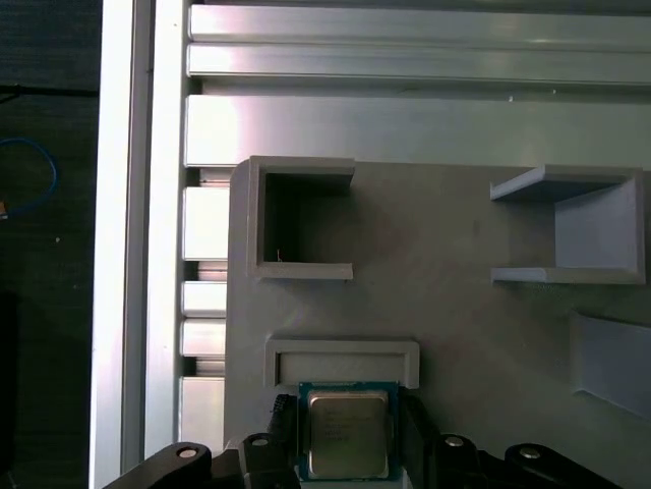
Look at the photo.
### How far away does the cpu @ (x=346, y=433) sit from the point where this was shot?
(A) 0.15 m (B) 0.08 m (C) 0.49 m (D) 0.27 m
A

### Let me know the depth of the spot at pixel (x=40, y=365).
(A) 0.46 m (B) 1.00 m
B

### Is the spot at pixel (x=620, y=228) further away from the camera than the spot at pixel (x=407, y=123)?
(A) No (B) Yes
A

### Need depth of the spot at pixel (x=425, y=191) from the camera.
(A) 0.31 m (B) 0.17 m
B

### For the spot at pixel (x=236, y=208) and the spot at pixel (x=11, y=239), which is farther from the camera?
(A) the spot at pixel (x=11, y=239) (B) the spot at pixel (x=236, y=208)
A

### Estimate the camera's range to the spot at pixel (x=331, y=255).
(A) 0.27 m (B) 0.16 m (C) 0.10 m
B

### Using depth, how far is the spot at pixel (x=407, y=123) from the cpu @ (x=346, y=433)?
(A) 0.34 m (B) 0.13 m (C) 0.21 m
B

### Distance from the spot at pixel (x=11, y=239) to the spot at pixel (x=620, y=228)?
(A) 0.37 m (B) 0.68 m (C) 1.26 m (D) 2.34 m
C

